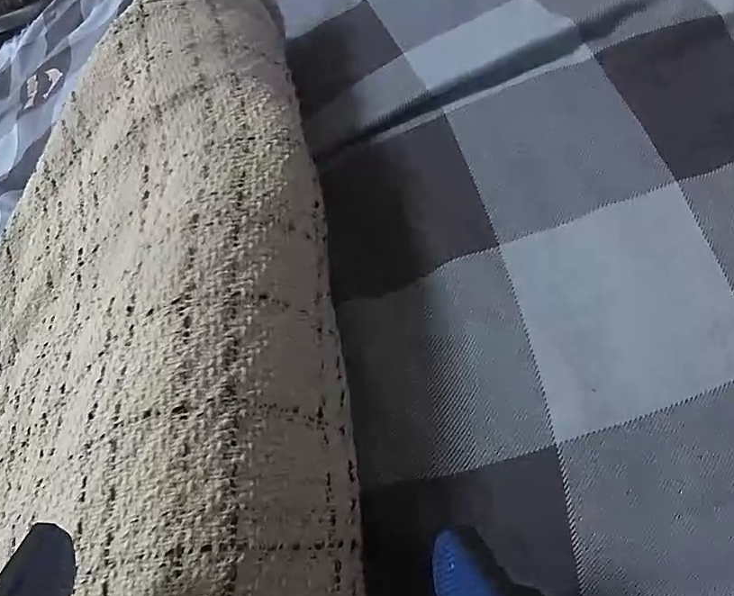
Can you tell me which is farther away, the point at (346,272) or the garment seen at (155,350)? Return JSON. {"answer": "point at (346,272)"}
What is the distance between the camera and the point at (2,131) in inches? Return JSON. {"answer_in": 19.5}
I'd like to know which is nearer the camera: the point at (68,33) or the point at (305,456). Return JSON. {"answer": "point at (305,456)"}
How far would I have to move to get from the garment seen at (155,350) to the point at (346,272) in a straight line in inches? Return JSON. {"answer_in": 3.2}
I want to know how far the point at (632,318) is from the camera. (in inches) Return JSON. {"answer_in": 5.9}
